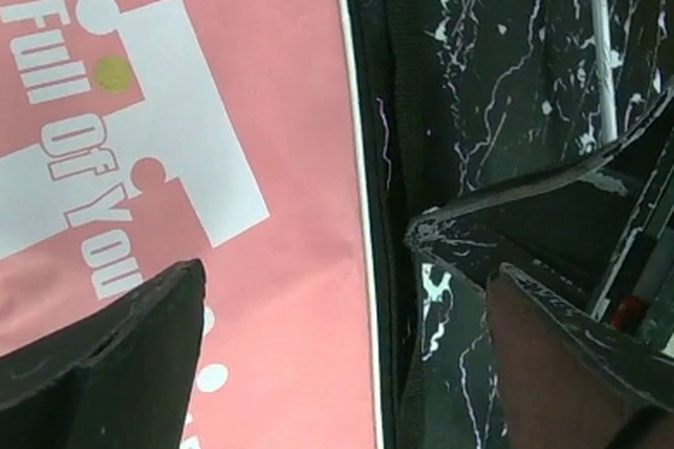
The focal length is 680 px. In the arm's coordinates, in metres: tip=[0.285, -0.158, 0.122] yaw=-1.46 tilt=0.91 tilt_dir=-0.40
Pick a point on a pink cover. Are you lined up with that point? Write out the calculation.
Pink cover: pixel (69, 45)
Spot straight below the gripper: (195, 221)
Gap right in the image ~ -0.039 m
Gap up in the image ~ 0.057 m
Image right, in the arm's axes = (cos(yaw), sin(yaw)) = (cos(-1.46), sin(-1.46)) = (0.111, -0.994)
Image up, in the arm's axes = (-sin(yaw), cos(yaw)) = (0.994, 0.111)
Move = gap right * image right + gap up * image up = -0.039 * (0.111, -0.994) + 0.057 * (0.994, 0.111) = (0.052, 0.045) m
Goal = tip + move = (0.285, -0.158) + (0.052, 0.045) = (0.337, -0.113) m
Length of the move = sqrt(0.052**2 + 0.045**2) = 0.069 m
Lined up (within 0.02 m)? 0.069 >= 0.02, so no
